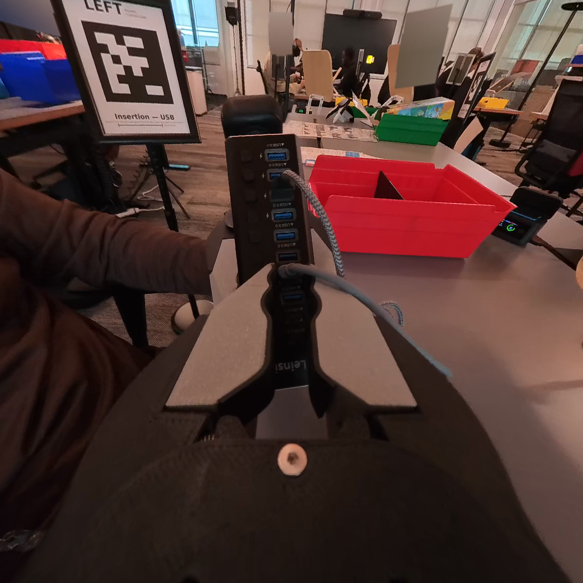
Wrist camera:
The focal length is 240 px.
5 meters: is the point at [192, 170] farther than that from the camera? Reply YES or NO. NO
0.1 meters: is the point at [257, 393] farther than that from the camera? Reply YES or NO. NO
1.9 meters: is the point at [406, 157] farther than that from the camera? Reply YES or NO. NO
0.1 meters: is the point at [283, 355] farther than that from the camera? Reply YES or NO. YES
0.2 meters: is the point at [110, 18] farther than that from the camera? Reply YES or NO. YES
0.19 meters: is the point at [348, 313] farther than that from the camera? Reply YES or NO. NO
